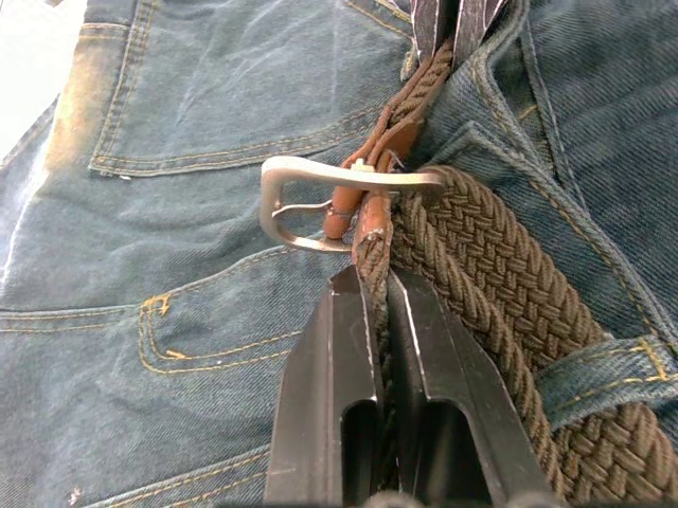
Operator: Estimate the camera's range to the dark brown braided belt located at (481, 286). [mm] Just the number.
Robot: 96
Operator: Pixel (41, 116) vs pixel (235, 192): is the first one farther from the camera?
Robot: Yes.
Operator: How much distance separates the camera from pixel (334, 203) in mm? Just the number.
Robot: 106
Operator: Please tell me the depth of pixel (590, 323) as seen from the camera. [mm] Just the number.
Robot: 85
